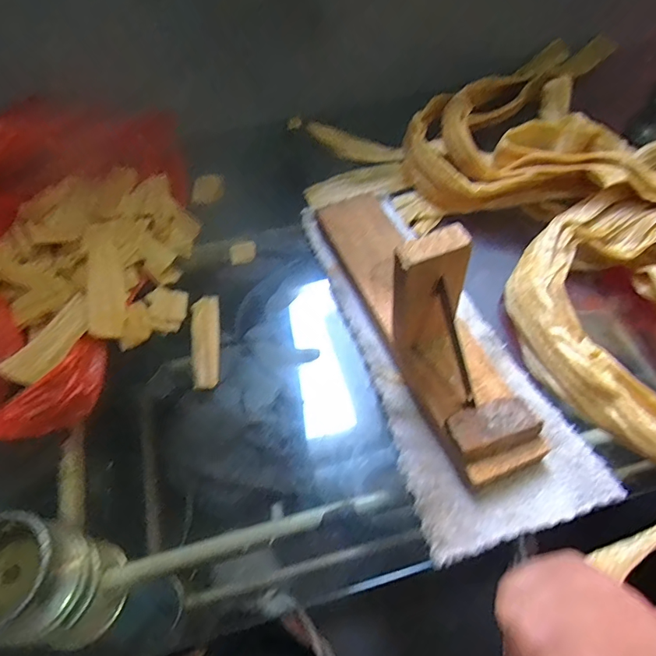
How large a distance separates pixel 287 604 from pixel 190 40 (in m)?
0.677

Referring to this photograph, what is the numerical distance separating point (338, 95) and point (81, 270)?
1.417ft

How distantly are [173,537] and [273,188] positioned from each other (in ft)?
1.756

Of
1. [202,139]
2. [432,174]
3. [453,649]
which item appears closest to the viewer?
[432,174]

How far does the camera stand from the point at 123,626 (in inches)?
21.06

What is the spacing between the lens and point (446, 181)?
44.5 cm

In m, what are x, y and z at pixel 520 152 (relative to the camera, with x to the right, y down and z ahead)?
(0.174, -0.159, 0.432)

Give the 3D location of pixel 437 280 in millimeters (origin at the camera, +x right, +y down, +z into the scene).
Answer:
(69, -30, 300)

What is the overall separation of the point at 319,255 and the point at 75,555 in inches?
12.30

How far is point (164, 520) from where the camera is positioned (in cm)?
73.1

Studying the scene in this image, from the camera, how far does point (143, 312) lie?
40.8 centimetres

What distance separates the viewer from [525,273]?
392 mm

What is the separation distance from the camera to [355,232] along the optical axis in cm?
43.2

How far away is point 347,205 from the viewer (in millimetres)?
455

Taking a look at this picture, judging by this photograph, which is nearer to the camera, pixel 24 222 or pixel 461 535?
pixel 461 535

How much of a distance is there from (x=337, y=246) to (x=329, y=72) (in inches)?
13.49

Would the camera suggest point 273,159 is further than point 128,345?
Yes

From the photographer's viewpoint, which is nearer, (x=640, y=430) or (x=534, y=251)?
(x=640, y=430)

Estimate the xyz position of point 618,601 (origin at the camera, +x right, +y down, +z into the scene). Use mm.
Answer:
(122, 115, 200)

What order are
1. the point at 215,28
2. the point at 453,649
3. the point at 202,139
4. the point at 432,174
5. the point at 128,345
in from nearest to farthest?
the point at 128,345
the point at 432,174
the point at 215,28
the point at 202,139
the point at 453,649

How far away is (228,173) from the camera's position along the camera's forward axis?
0.610 m

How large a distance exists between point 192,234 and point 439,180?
0.797ft

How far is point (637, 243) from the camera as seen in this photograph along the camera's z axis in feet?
1.306
